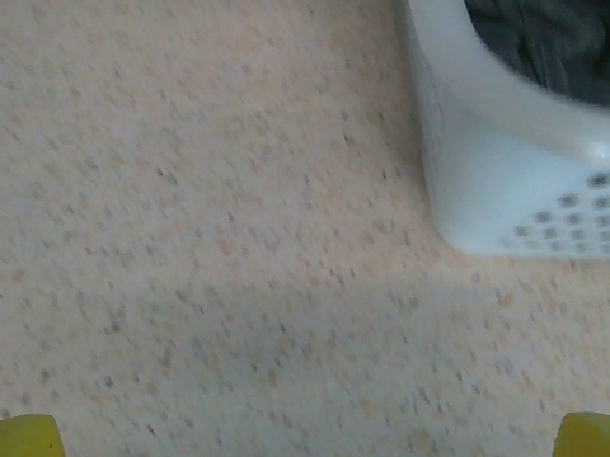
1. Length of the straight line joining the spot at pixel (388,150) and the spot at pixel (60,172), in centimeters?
Looks like 14.6 centimeters.
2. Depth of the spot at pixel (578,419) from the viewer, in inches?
Looks like 3.4 inches.
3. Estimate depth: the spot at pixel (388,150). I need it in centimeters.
Close to 23.5 centimeters.
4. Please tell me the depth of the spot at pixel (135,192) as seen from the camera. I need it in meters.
0.209 meters or so.
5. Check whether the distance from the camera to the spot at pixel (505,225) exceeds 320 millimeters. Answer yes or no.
No
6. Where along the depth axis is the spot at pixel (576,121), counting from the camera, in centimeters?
9.9 centimeters or so.
